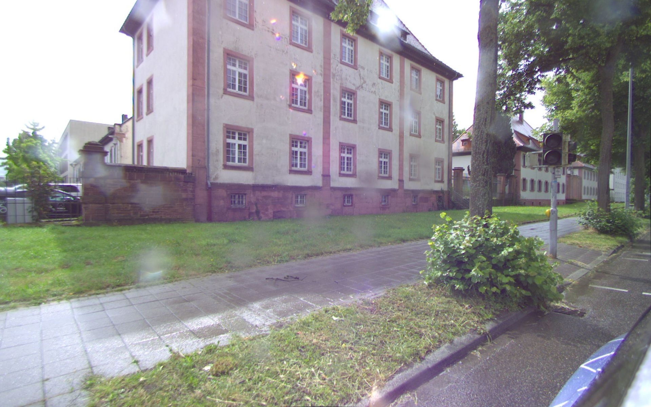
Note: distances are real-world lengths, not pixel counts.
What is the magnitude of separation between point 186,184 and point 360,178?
1124 centimetres

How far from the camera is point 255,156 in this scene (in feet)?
54.2

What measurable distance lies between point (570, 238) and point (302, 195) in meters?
12.0

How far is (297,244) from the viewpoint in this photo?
26.7 ft

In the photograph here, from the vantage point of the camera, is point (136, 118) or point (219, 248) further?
point (136, 118)

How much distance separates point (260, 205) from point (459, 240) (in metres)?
12.8

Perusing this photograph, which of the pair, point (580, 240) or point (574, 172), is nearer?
point (580, 240)

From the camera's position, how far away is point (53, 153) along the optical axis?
30678 mm

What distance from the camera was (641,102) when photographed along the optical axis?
19.4 meters

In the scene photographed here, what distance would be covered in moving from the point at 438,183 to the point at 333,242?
2188 centimetres

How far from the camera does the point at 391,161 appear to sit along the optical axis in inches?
938

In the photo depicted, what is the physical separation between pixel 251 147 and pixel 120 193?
6.03m

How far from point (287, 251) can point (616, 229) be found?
1249 centimetres

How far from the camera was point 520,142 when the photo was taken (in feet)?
135

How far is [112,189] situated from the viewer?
1237 cm

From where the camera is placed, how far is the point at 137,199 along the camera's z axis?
12845 mm

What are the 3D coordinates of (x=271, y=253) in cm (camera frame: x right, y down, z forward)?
(-109, 112, 734)

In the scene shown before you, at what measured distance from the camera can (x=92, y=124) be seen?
198ft

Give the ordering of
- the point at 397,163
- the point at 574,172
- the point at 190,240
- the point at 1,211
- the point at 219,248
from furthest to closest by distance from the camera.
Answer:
the point at 574,172 → the point at 397,163 → the point at 1,211 → the point at 190,240 → the point at 219,248

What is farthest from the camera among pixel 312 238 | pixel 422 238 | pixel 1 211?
pixel 1 211

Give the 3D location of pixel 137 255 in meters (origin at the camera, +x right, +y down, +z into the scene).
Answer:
(-3.68, 1.07, 6.74)

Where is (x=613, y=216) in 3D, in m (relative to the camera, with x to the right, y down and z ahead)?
(10.85, 0.59, 12.50)

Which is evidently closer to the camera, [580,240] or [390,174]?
[580,240]
